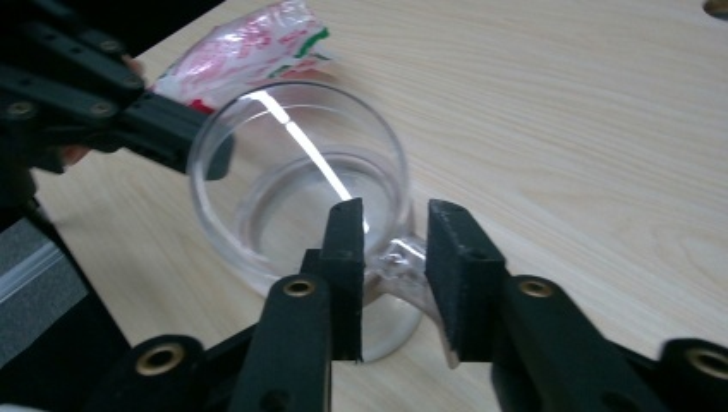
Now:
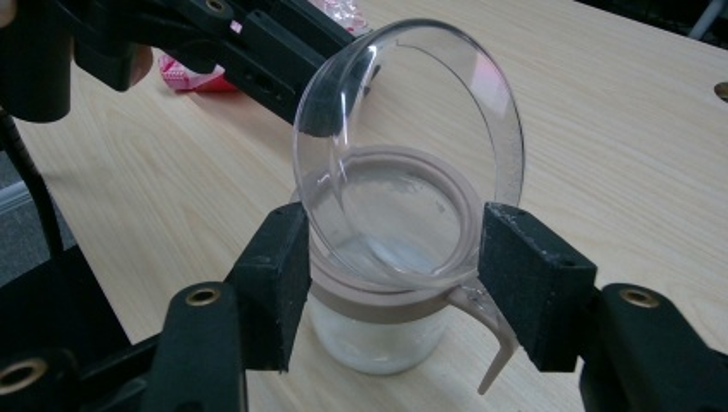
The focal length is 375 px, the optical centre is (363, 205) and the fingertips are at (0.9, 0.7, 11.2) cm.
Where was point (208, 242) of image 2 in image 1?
[201, 261]
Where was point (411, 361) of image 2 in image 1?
[392, 344]
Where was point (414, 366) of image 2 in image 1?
[396, 349]
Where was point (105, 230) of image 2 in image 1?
[111, 264]
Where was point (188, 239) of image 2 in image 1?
[183, 261]
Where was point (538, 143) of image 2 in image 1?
[509, 105]
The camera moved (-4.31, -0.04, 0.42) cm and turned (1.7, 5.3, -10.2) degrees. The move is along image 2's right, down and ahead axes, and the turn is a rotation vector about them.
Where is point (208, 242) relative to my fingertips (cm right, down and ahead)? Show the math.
In image 1: (201, 261)
Lens distortion: small
Without the rotation = (201, 261) rotated by (-1.7, -5.3, 10.2) degrees = (149, 241)
Shift in x = 149 − 208 = -59 px
Pixels from centre = 149 − 363 = -214 px
Depth = (focal length × move right − pixels from centre × move ahead) ÷ shift = (375 × (-4.31) − (-214) × 0.42) ÷ (-59) = (-1616.25 − (-89.88)) ÷ (-59) = -1526.37 ÷ (-59) = 25.9 cm
Right of the camera = (x − centre x) × depth ÷ focal length = (208 − 363) × 25.9 ÷ 375 = -10.7 cm
Down from the camera = (y − centre y) × depth ÷ focal length = (242 − 205) × 25.9 ÷ 375 = 2.6 cm
Offset = (right, down, depth) − fingertips = (-10.7, 2.6, 25.9) − (0.9, 0.7, 11.2) = (-11.6, 1.9, 14.7) cm
Between the fingers? no
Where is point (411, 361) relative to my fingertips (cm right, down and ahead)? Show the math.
In image 1: (392, 344)
Lens distortion: small
Without the rotation = (392, 344) rotated by (-1.7, -5.3, 10.2) degrees = (331, 357)
Shift in x = 331 − 411 = -80 px
Pixels from centre = 331 − 363 = -32 px
Depth = (focal length × move right − pixels from centre × move ahead) ÷ shift = (375 × (-4.31) − (-32) × 0.42) ÷ (-80) = (-1616.25 − (-13.44)) ÷ (-80) = -1602.81 ÷ (-80) = 20.0 cm
Right of the camera = (x − centre x) × depth ÷ focal length = (411 − 363) × 20.0 ÷ 375 = 2.6 cm
Down from the camera = (y − centre y) × depth ÷ focal length = (361 − 205) × 20.0 ÷ 375 = 8.3 cm
Offset = (right, down, depth) − fingertips = (2.6, 8.3, 20.0) − (0.9, 0.7, 11.2) = (1.7, 7.6, 8.8) cm
Between the fingers? no
